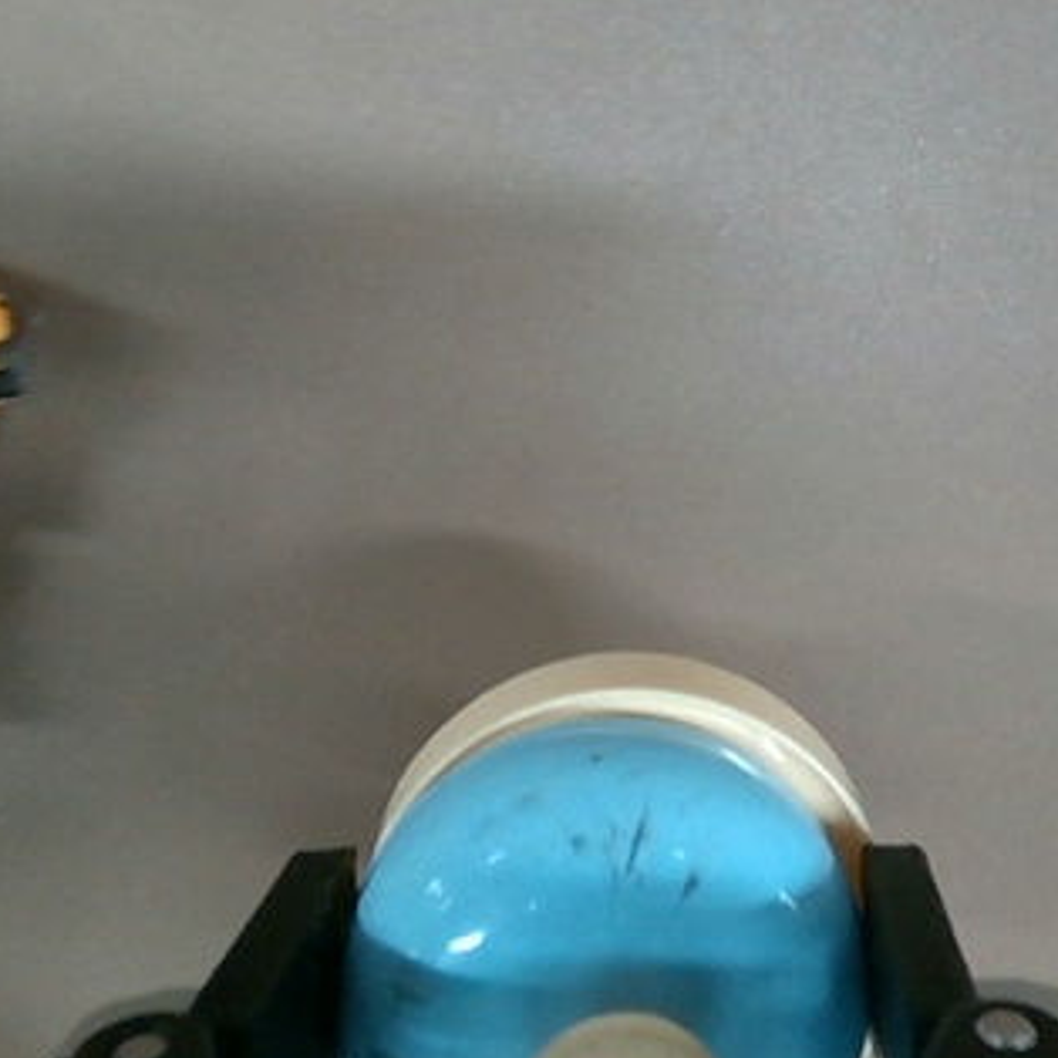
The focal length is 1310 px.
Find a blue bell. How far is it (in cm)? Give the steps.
Position in the image: (608, 948)
Edge pixels: (348, 943), (864, 943)
Size in the image = 864 - 348 = 516 px
Real size ≈ 5.4 cm
Depth = focal length · real size / size in the image = 1310 · 5.4 / 516 = 13.7 cm
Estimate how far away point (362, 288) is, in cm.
22.3
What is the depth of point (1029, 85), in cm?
23.0
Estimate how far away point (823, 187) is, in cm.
22.9
